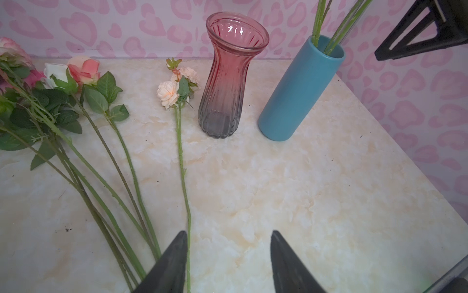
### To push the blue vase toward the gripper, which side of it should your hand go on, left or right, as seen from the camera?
Right.

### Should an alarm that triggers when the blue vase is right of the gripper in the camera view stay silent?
No.

